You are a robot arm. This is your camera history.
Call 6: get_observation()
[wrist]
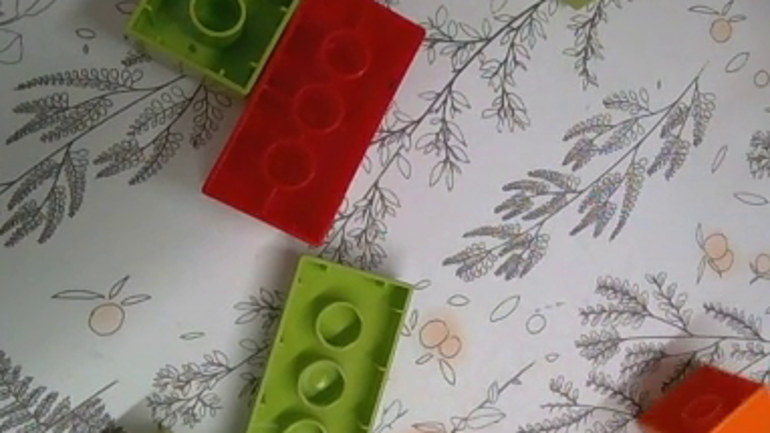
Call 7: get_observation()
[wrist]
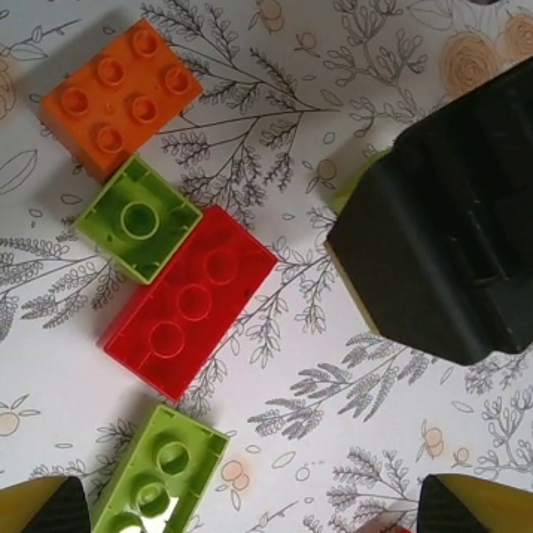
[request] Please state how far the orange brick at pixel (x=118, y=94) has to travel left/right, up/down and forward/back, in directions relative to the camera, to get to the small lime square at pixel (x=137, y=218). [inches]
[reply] 0.2 inches to the right / 1.6 inches down / 0.1 inches forward
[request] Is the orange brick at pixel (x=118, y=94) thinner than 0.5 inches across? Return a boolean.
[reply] false
